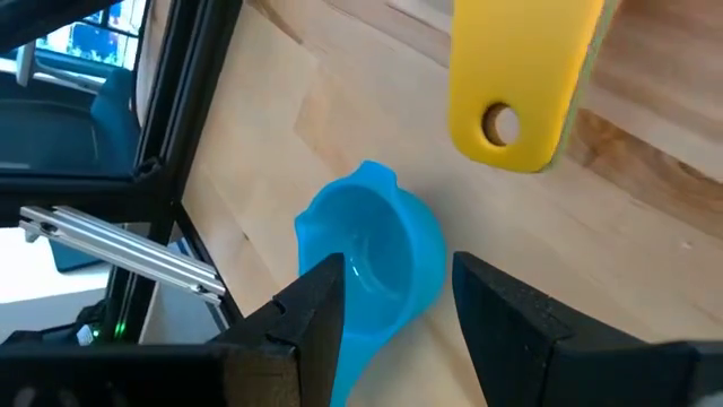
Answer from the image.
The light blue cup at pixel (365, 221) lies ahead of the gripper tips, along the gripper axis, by 5.1 cm.
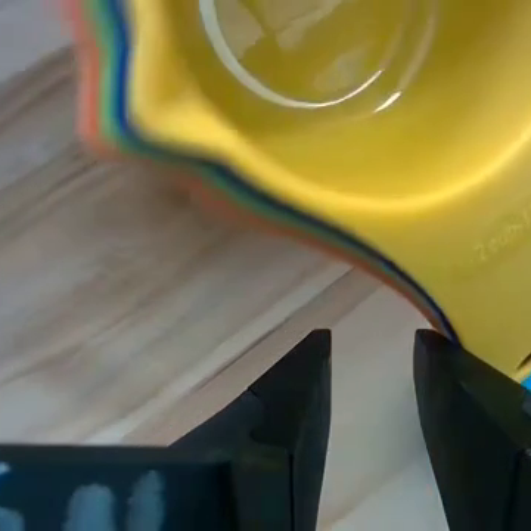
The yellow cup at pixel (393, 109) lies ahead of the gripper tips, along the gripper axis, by 2.8 cm.
